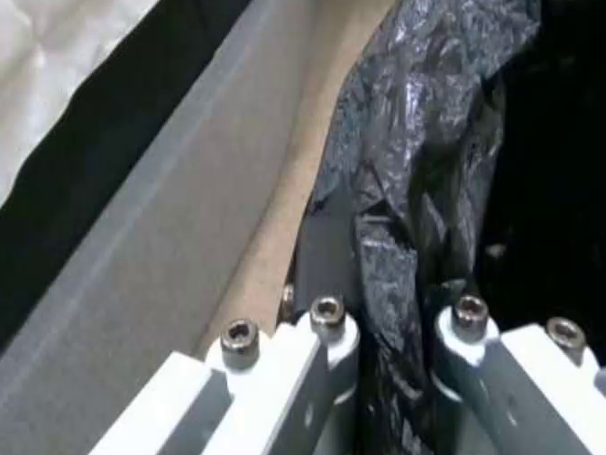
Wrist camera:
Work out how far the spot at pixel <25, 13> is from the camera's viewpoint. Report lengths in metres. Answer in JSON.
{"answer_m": 0.335}
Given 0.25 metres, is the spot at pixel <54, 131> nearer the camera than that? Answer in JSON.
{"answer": false}
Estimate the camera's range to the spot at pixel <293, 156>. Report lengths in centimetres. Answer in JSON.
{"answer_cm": 76.2}
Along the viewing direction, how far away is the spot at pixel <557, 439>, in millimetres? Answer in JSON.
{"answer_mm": 68}
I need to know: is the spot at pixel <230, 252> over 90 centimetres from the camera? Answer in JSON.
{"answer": false}
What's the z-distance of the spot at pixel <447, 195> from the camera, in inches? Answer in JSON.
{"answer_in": 4.4}
